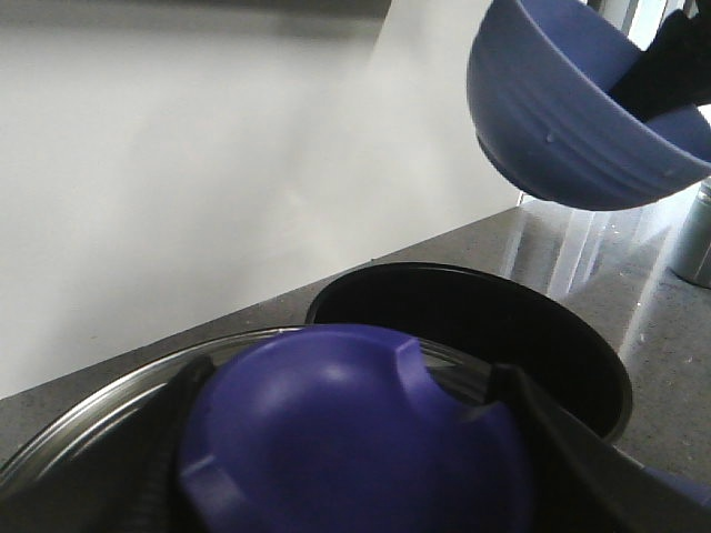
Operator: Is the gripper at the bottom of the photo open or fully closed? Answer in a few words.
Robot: Not fully closed; fingers apart
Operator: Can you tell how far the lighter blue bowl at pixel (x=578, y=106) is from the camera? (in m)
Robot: 0.235 meters.
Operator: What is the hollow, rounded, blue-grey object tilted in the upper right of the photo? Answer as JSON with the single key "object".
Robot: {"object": "bowl"}
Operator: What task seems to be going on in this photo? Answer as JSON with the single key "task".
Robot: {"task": "moving or tipping a bowl over round containers on a counter"}
